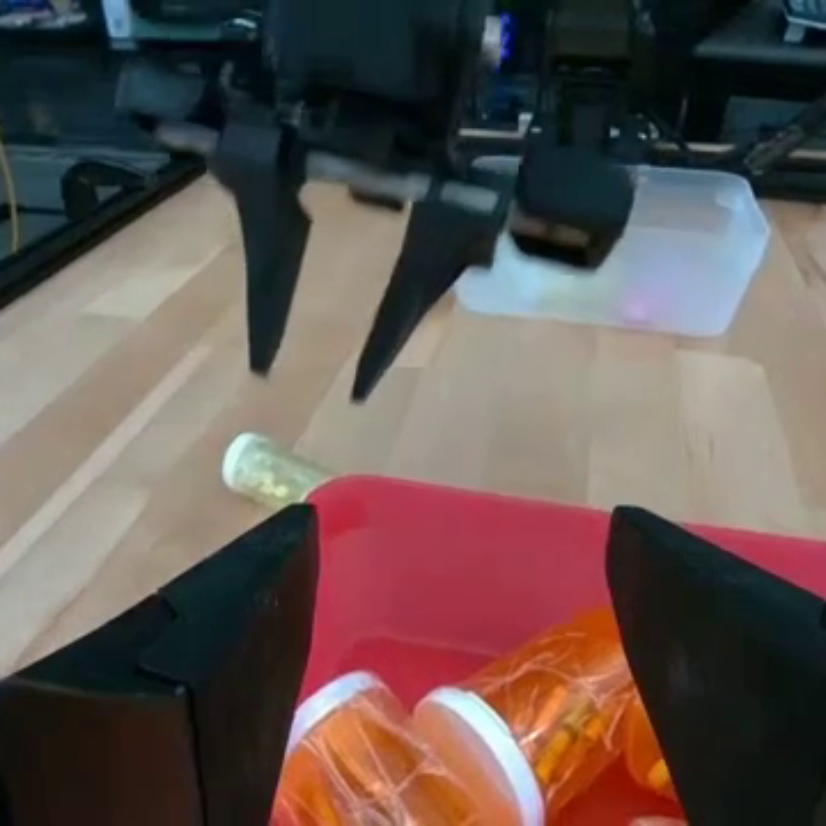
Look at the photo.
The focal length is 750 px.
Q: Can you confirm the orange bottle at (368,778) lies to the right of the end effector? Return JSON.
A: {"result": false}
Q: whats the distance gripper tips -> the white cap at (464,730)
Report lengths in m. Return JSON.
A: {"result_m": 0.096}
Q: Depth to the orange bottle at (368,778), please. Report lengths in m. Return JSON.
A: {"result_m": 0.180}
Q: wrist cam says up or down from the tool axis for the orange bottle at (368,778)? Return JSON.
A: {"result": "down"}
